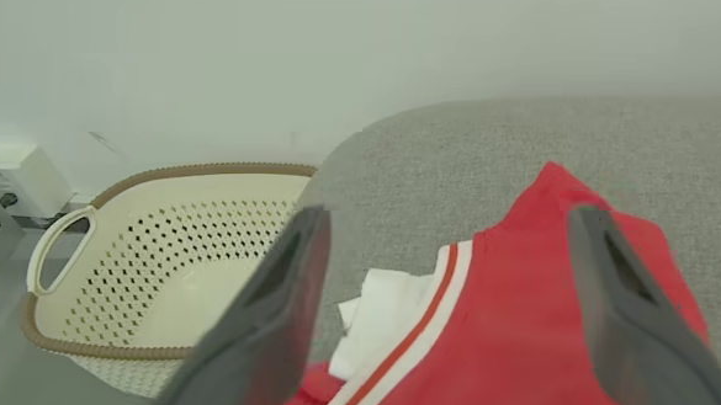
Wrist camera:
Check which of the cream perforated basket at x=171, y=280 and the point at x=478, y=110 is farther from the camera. the cream perforated basket at x=171, y=280
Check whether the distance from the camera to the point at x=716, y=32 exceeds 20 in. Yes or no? no
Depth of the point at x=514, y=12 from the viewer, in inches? 15.9 in
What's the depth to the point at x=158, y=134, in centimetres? 59.9 cm
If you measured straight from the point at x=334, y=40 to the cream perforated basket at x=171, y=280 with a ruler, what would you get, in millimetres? 368 mm
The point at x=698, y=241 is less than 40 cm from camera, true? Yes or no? yes
